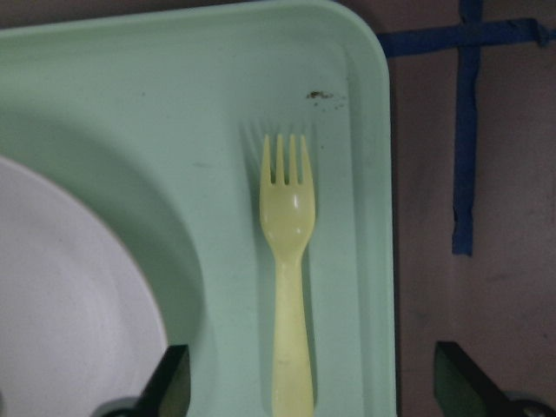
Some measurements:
What offset, measured in the gripper's frame, separates the fingertips from the fork at column 287, row 204?
0.9cm left; 5.7cm up; 2.9cm forward
What's the lateral misalignment of the off-white plate at column 83, row 336 relative to the jaws?
10.9cm left
How far forward along the gripper's axis does the off-white plate at column 83, row 336 sit relative to the gripper's fingertips?
3.6cm
